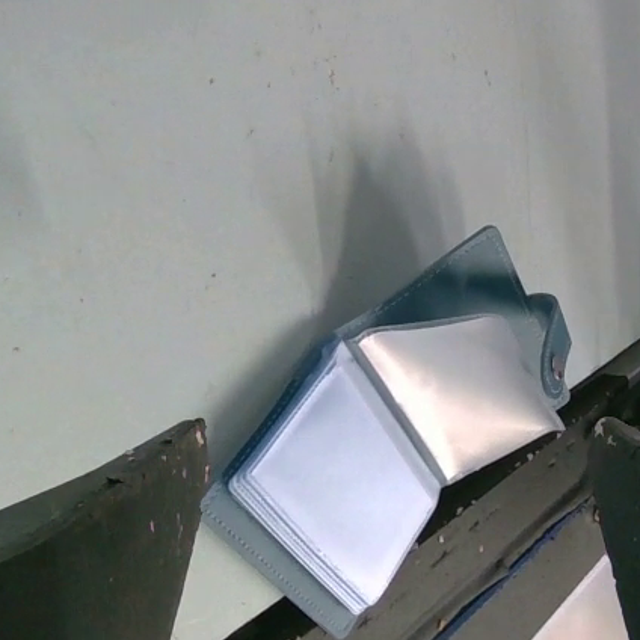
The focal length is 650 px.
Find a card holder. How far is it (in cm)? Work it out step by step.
Position in the image: (432, 387)
Edges: (254, 565), (534, 295)
Apparent size = √((534 − 254)² + (565 − 295)²) = 389 px
Real size ≈ 15.2 cm
Depth = focal length × real size ÷ apparent size = 650 × 15.2 ÷ 389 = 25.4 cm
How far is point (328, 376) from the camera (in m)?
0.238
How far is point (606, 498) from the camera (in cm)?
13.6
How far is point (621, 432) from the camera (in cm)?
13.3
